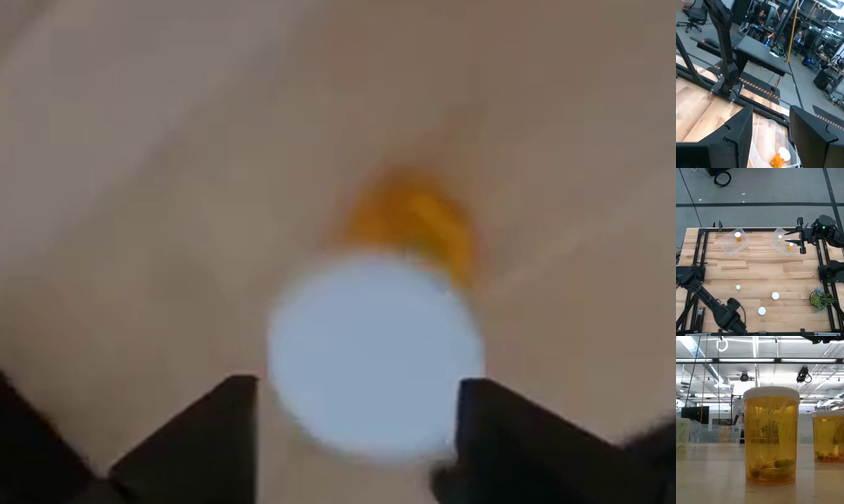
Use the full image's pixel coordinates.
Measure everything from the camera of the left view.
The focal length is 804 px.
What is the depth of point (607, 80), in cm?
20.1
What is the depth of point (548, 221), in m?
0.22
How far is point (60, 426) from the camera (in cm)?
29.2
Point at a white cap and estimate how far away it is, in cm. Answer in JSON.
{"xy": [375, 352], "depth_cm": 17.7}
